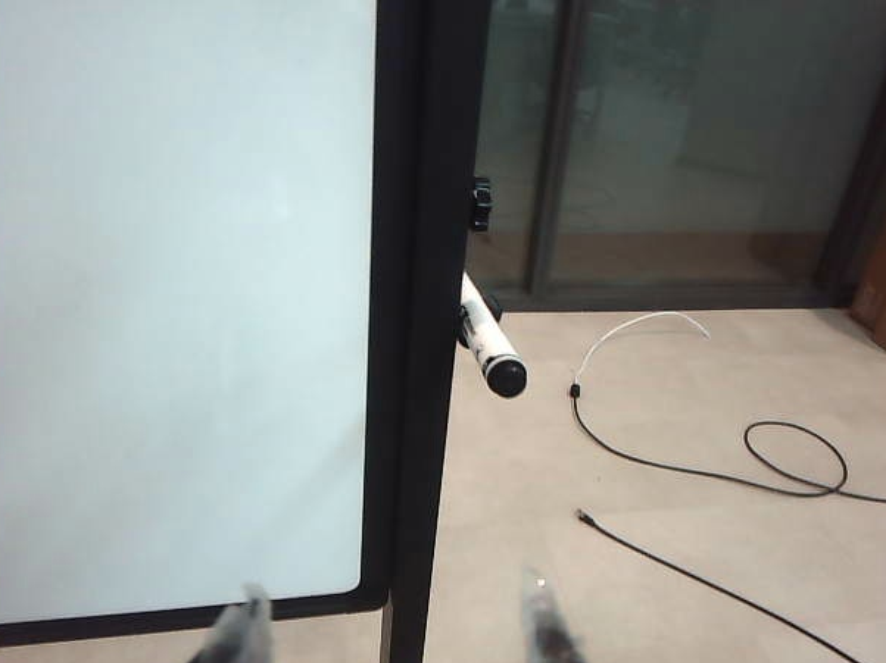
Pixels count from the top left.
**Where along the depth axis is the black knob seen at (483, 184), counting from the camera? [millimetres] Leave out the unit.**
266

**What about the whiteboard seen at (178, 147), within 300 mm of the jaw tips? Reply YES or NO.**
YES

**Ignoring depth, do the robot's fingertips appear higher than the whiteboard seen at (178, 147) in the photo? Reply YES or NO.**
NO

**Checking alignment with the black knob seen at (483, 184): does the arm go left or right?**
right

